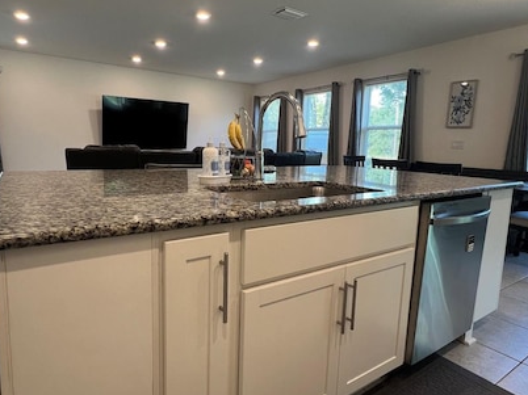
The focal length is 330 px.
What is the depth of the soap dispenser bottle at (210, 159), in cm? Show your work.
Edge pixels: (210, 142), (209, 175)
Physical span ≈ 15.3 cm
Apparent span = √((210 − 209)² + (175 − 142)²) = 33 px
Depth = focal length × physical span ÷ apparent span = 330 × 15.3 ÷ 33 = 153.0 cm
